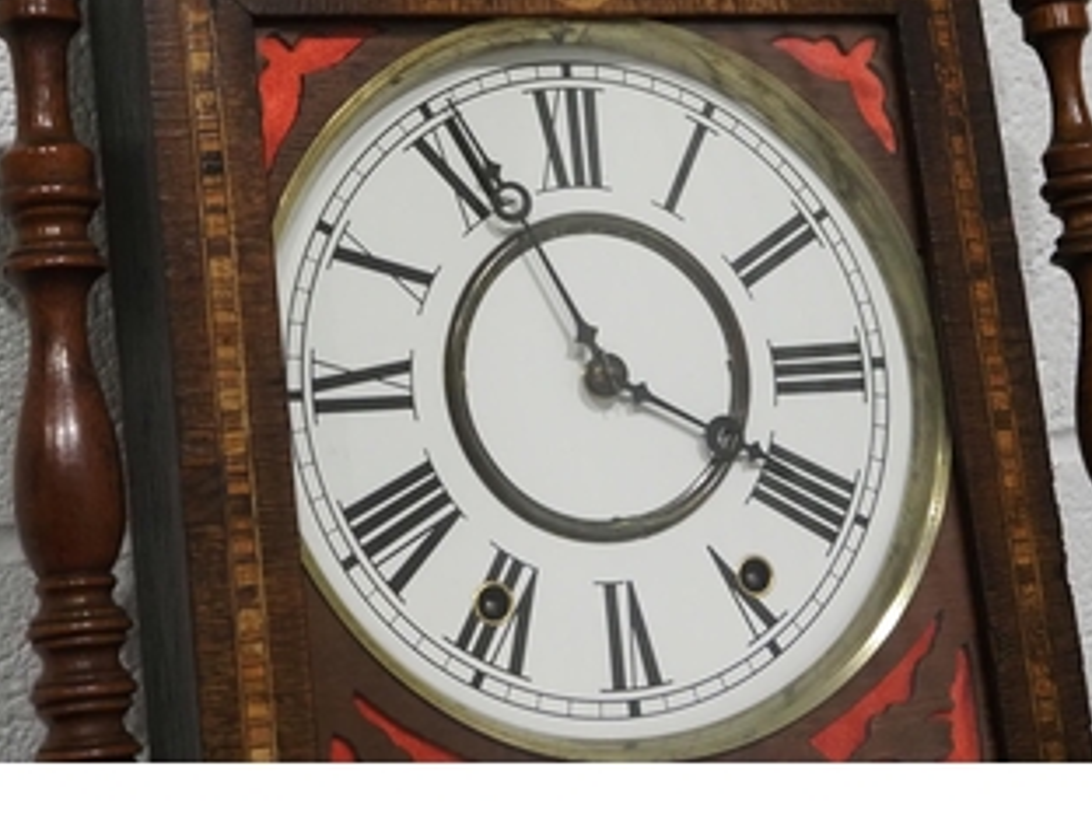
The image puts the white clock dial near (607, 386) at a depth of 1.31 m.
The vector from the walnut clock case near (540, 250) to the white clock dial near (607, 386) has a length of 0.05 m.
The z-distance from the camera to the turned wooden column near (50, 208) is 1.24 m.
In this image, the depth of pixel (92, 442) is roughly 1.22 m.
Pixel (589, 544) sits 1.29 m from the camera.
The walnut clock case near (540, 250) appears at a camera distance of 1.32 m.
Straight-line distance, the turned wooden column near (50, 208) to pixel (589, 544): 0.21 m.
From where the picture was taken, pixel (838, 316) is about 1.34 m away.
